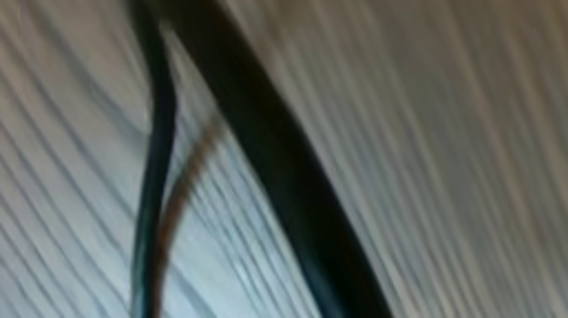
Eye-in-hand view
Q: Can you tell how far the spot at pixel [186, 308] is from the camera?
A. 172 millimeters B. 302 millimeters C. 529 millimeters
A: A. 172 millimeters
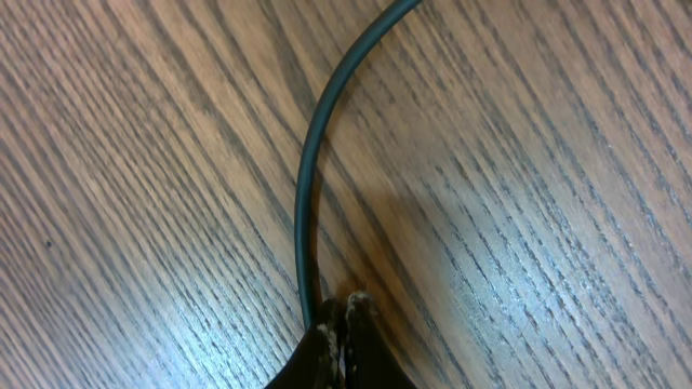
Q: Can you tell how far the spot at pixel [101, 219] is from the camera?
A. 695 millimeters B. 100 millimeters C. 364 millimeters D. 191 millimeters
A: B. 100 millimeters
